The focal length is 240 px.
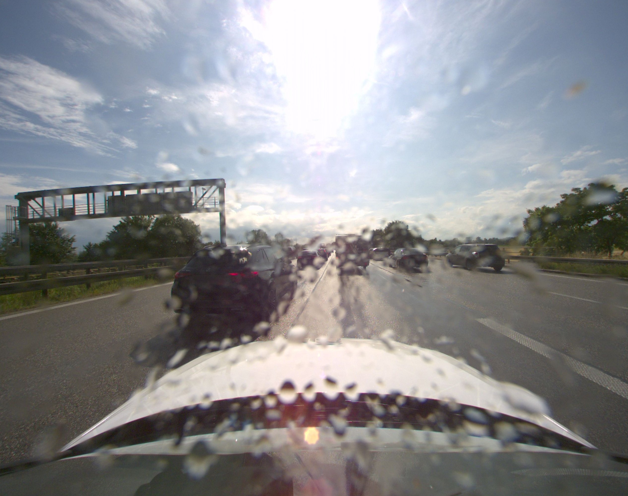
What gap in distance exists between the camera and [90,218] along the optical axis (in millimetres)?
23326

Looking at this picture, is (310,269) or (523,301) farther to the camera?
(310,269)

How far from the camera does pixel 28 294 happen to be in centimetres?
802

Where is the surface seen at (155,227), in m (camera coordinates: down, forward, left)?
(-3.64, 43.55, 28.39)

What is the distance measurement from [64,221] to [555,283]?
37.0m

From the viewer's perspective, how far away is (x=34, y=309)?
698cm

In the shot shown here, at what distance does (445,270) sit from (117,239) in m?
46.5

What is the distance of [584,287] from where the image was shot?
311 inches

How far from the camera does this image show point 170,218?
4695 centimetres

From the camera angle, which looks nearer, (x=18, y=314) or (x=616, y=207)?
(x=18, y=314)

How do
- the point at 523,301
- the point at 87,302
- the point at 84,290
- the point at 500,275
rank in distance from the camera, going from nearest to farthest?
the point at 523,301 → the point at 87,302 → the point at 84,290 → the point at 500,275

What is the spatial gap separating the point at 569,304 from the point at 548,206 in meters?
24.6

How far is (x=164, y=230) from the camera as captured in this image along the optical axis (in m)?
46.4

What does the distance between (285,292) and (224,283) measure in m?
2.70

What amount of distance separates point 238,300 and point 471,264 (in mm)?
14757

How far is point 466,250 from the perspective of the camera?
14866mm

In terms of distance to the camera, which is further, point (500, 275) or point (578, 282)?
point (500, 275)

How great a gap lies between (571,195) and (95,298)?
105 ft

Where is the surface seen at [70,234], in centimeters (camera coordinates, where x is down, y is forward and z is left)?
(-217, 3944, 3919)

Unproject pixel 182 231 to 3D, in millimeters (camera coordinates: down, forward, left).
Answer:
(-3169, 48511, 26233)

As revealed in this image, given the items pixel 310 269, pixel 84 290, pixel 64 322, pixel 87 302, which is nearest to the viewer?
pixel 64 322

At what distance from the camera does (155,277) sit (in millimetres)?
12863

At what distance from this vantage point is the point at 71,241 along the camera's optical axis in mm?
38749
